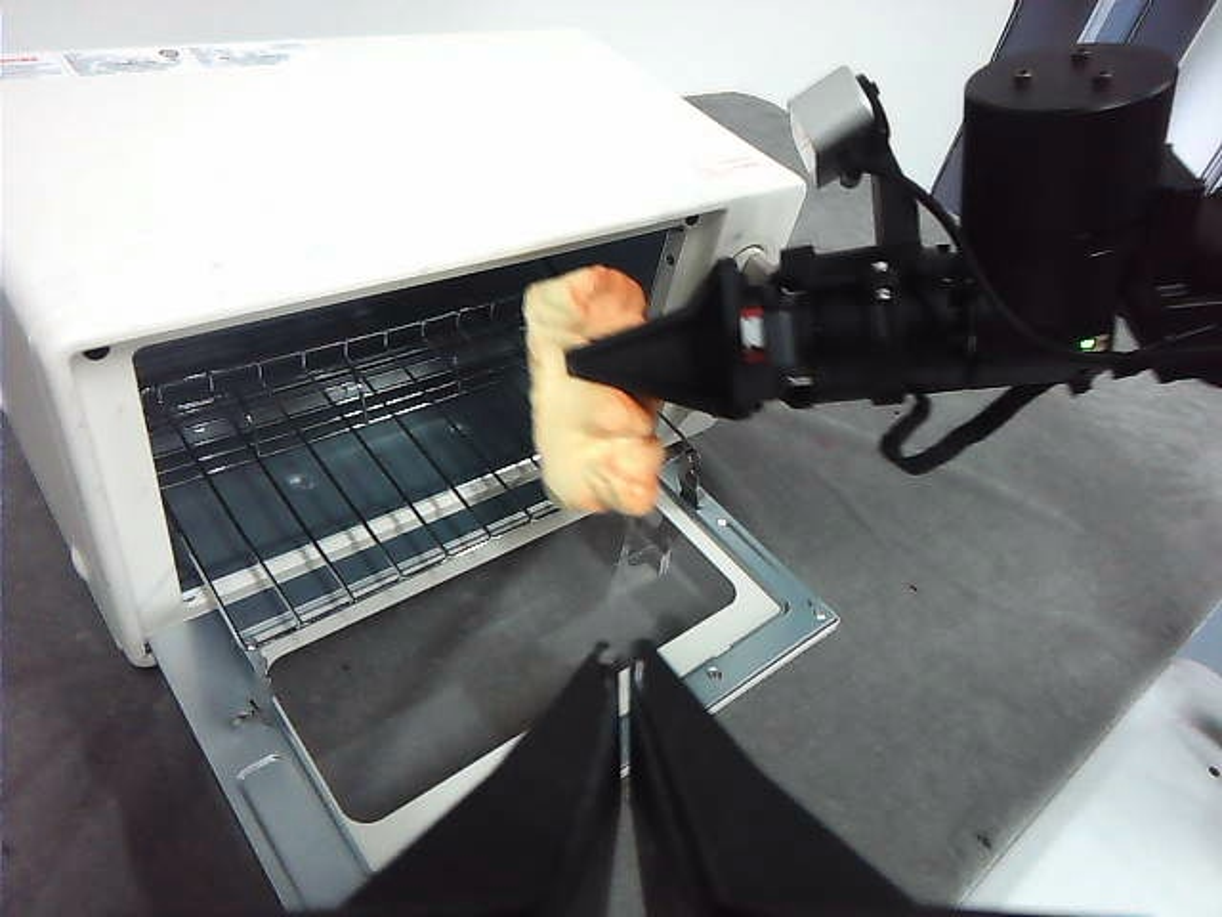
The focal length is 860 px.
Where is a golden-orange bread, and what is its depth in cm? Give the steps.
Position in the image: (600, 449)
Edge pixels: (578, 270), (606, 511)
Apparent span = √((606 − 578)² + (511 − 270)²) = 243 px
Real span ≈ 10.3 cm
Depth = focal length × real span ÷ apparent span = 860 × 10.3 ÷ 243 = 36.5 cm
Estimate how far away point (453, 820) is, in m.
0.08
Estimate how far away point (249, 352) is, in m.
0.50
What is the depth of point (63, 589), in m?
0.42
